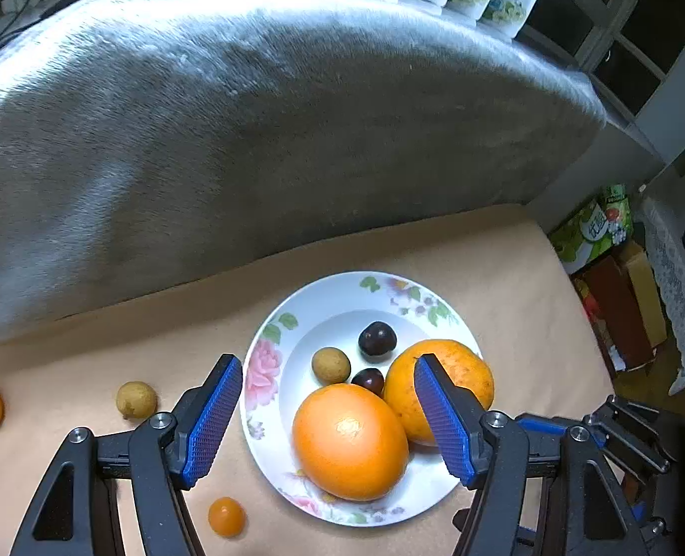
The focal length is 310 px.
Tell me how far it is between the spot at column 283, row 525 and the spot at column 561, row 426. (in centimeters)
18.3 cm

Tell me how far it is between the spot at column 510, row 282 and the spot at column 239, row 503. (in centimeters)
31.4 cm

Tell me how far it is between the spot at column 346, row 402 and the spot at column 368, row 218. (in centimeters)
14.1 cm

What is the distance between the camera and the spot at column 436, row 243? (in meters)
0.277 m

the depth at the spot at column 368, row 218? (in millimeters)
237 mm

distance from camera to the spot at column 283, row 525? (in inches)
6.1 in

